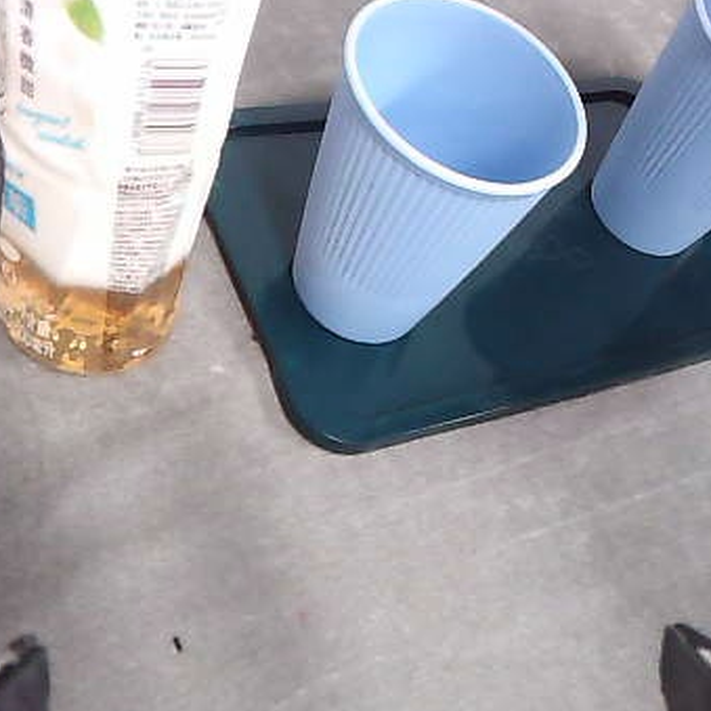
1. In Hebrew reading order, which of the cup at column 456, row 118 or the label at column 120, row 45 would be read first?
the cup
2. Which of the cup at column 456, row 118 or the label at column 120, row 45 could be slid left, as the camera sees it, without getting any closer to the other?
the label
